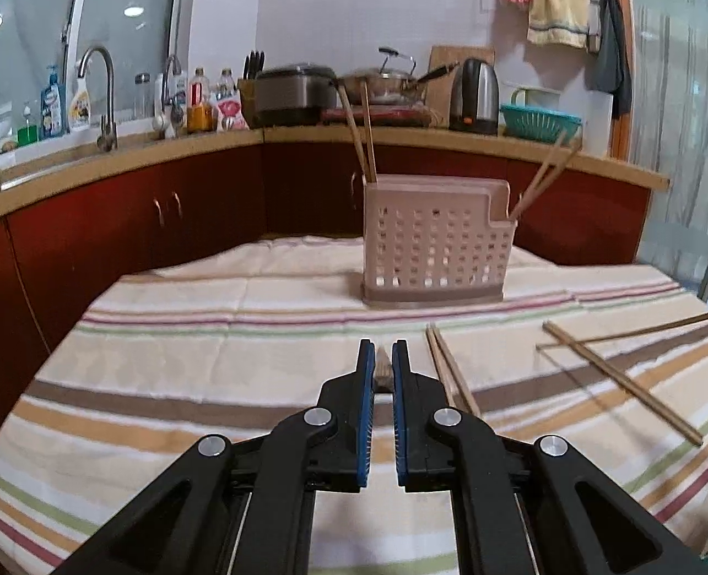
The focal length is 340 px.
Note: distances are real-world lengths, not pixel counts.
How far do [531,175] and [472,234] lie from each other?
455mm

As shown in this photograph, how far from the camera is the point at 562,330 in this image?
344 mm

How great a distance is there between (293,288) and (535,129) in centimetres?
90.2

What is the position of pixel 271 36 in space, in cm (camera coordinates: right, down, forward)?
(-45.7, -126.5, 135.8)

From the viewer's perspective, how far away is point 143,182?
2.089 ft

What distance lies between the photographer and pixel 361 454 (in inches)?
2.73

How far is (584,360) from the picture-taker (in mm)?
299

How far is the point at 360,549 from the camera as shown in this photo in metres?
0.162

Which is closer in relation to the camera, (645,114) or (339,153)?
(339,153)

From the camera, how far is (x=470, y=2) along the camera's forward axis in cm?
93.0

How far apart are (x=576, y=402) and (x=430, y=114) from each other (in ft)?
3.608

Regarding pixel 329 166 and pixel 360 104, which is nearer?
pixel 329 166

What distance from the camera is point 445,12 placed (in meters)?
0.997

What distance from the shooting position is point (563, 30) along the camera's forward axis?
0.753m

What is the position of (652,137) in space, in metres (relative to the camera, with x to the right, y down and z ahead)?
(1.364, -0.676, 0.995)

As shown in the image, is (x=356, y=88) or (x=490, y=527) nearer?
(x=490, y=527)

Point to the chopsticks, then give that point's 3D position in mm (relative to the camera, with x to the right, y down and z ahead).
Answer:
(621, 380), at (269, 102, 260)

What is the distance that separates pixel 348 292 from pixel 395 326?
0.309 feet
